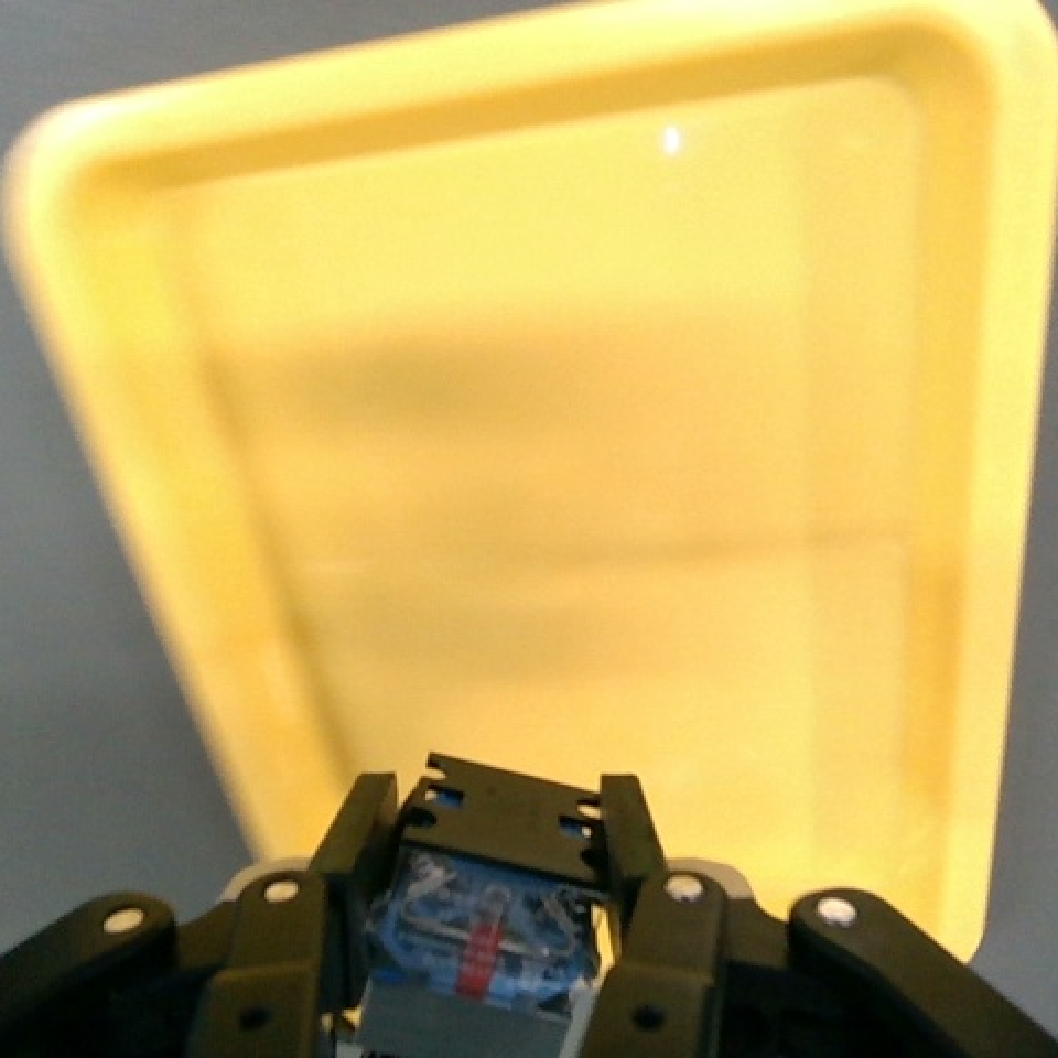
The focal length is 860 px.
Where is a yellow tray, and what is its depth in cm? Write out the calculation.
Pixel: (547, 375)
Edges: (64, 386), (1027, 480)
Apparent size = √((1027 - 64)² + (480 - 386)²) = 968 px
True size ≈ 27.1 cm
Depth = focal length · true size / apparent size = 860 · 27.1 / 968 = 24.1 cm
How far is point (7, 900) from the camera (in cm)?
42.2
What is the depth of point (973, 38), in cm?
18.6
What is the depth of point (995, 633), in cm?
24.5
